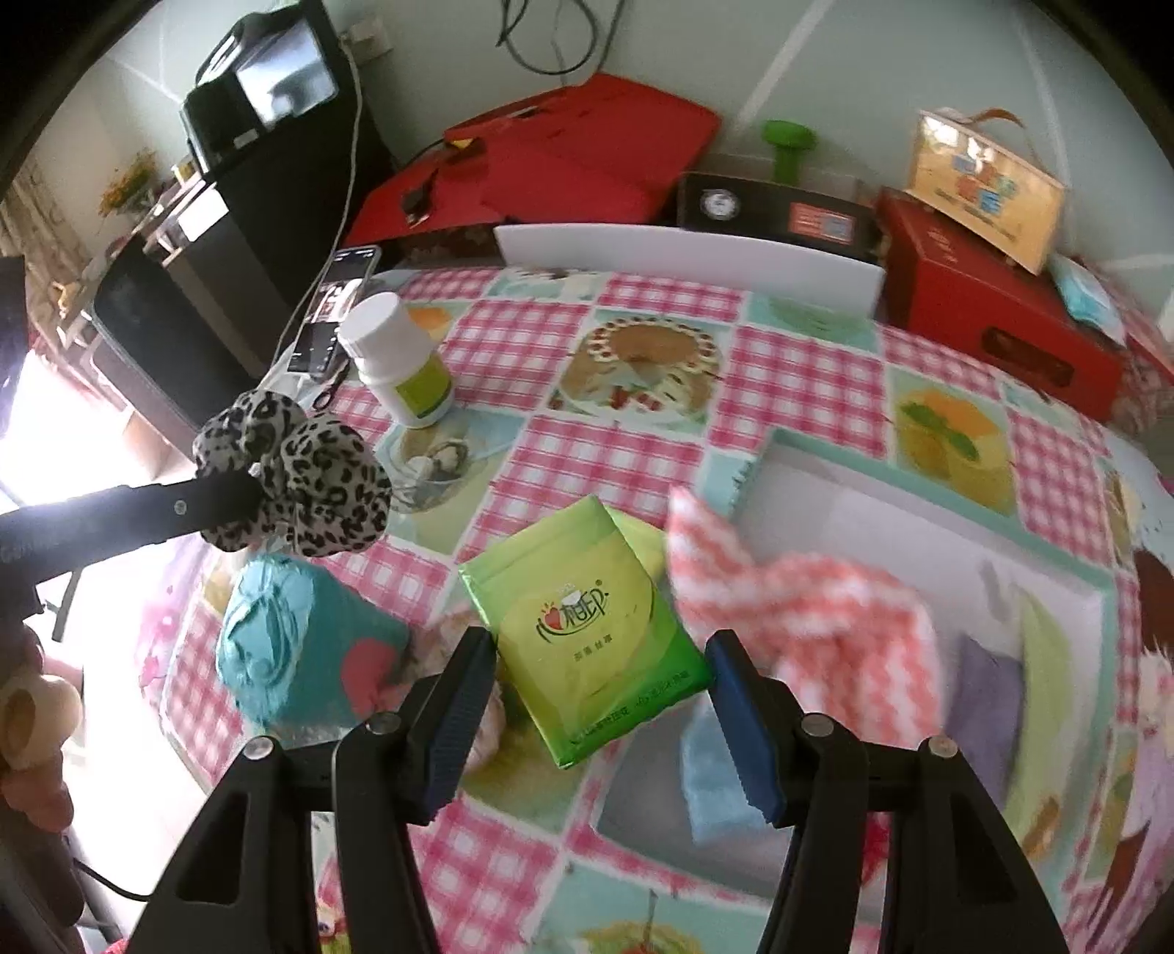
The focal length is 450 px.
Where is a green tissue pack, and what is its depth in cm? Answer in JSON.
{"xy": [588, 624], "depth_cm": 11.2}
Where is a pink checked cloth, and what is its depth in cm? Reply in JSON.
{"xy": [808, 610], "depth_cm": 17.3}
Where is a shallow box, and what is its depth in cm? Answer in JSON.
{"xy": [968, 552], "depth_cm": 21.0}
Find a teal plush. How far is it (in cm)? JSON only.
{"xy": [294, 632], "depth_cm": 16.6}
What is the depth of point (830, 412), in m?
0.277
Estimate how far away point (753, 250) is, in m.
0.344
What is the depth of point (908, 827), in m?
0.051
